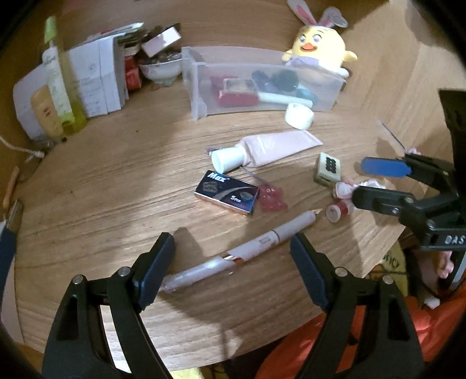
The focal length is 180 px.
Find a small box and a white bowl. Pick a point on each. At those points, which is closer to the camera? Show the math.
Small box: at (225, 191), depth ≈ 14.4 cm
White bowl: at (159, 73), depth ≈ 26.7 cm
Depths: 14.4 < 26.7
Answer: small box
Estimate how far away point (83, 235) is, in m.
0.112
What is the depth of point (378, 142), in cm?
24.7
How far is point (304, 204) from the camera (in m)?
0.150
